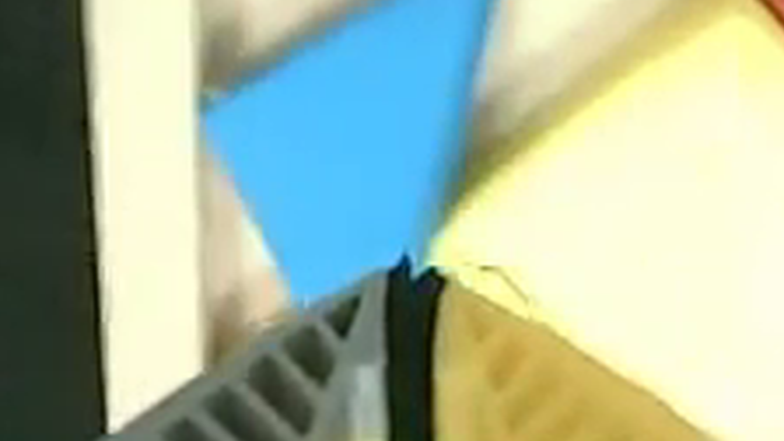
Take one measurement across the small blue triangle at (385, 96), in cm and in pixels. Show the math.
True size: about 2.2 cm
Edges: (336, 17), (449, 199)
Size in pixels = sqrt((449 - 336)^2 + (199 - 17)^2) = 214 px
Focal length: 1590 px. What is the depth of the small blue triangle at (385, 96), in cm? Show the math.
Depth = focal length * true size / size in pixels = 1590 * 2.2 / 214 = 16.3 cm
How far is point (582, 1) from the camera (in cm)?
15.6
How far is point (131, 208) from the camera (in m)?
0.16
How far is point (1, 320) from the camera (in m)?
0.18
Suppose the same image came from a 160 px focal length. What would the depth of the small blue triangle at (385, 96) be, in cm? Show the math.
Depth = focal length * true size / size in pixels = 160 * 2.2 / 214 = 1.6 cm
